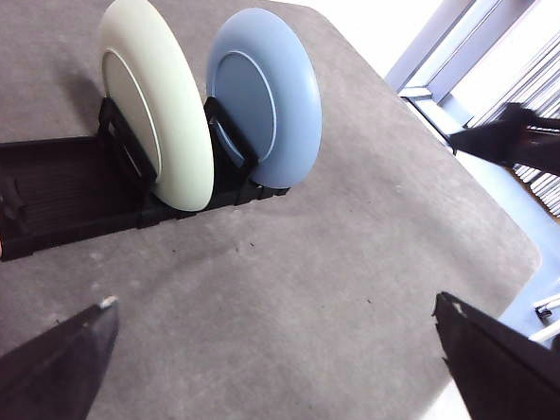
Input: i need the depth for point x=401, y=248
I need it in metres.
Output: 0.651 meters.
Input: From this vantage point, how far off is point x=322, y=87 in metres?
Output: About 0.857 meters.
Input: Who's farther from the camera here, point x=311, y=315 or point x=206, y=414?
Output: I think point x=311, y=315.
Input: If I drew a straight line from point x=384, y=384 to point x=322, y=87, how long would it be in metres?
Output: ~0.582 meters
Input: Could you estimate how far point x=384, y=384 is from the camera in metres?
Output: 0.474 meters, roughly.
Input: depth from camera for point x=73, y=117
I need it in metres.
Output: Somewhere near 0.491 meters.
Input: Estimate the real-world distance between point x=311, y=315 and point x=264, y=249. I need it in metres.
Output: Approximately 0.094 meters.
